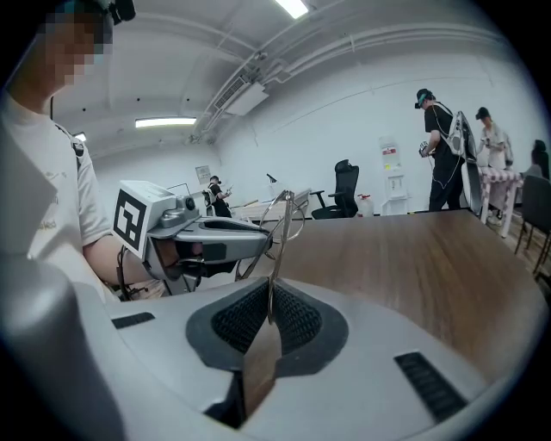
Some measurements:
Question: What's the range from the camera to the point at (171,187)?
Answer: About 2.87 m.

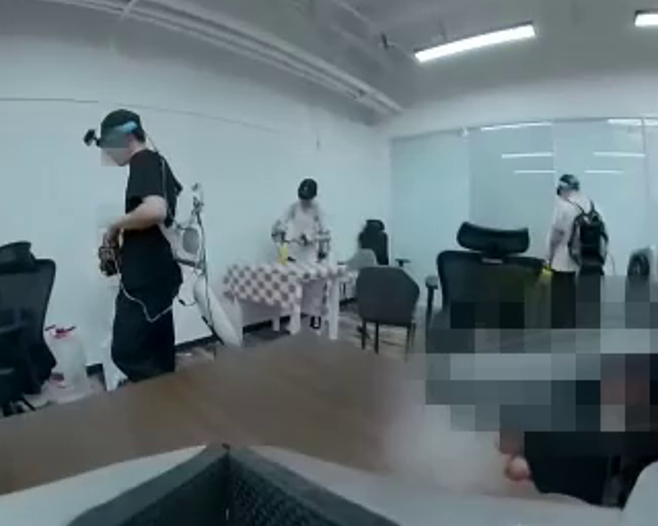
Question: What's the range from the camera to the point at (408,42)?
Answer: About 3.87 m.

